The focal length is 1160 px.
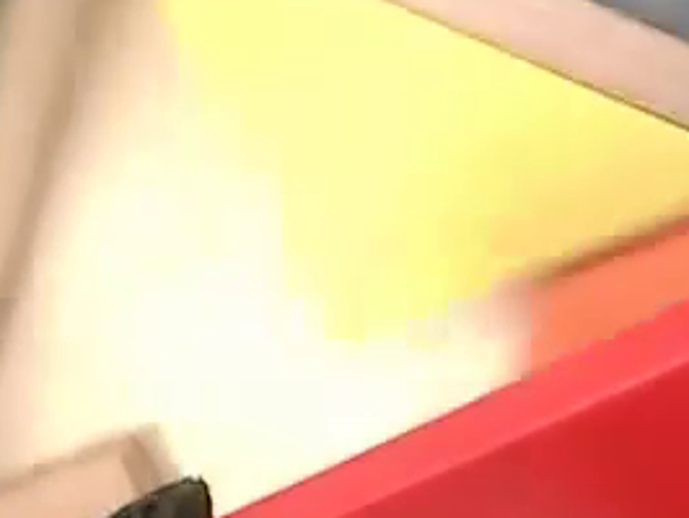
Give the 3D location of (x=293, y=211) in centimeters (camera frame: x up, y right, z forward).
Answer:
(0.7, -0.7, 17.1)

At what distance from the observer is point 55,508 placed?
189 millimetres

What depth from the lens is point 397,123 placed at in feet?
0.55

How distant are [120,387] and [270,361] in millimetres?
25

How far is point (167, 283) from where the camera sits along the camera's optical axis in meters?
0.18

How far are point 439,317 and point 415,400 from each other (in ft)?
0.05

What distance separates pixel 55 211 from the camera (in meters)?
0.18

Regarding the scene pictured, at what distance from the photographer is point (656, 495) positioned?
0.11 meters

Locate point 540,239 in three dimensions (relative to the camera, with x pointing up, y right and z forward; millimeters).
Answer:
(3, 29, 170)

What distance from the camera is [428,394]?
0.598ft

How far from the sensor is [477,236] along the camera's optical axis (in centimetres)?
17.1

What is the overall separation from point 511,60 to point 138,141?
2.24 inches

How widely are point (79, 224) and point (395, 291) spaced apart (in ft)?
0.16

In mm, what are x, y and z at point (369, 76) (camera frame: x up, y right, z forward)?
(26, 4, 167)

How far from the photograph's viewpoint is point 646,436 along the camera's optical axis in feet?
0.35

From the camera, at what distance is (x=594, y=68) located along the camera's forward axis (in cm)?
16.5

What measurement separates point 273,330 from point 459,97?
1.85 inches
